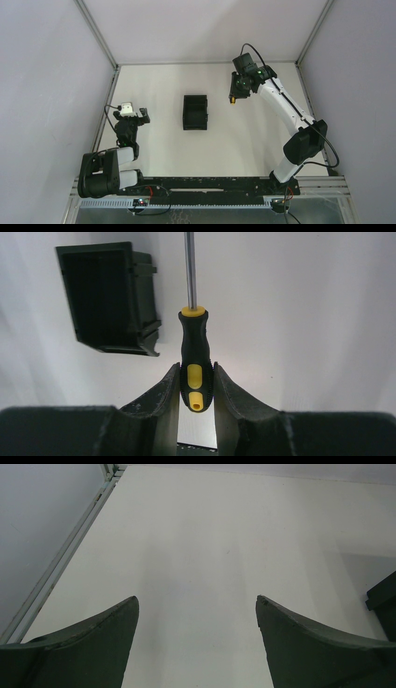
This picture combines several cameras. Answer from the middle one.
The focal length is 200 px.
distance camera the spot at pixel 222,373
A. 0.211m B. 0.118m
B.
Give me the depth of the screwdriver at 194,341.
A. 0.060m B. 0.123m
B.
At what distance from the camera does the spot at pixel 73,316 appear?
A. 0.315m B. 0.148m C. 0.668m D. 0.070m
A.
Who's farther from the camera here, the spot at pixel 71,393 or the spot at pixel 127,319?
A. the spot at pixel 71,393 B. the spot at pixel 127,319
A.
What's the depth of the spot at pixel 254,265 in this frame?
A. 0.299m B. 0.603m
A.
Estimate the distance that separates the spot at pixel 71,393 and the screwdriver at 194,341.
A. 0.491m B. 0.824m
A.
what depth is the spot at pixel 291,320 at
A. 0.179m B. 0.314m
B.
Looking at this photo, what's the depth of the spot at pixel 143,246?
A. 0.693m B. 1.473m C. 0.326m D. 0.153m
C.
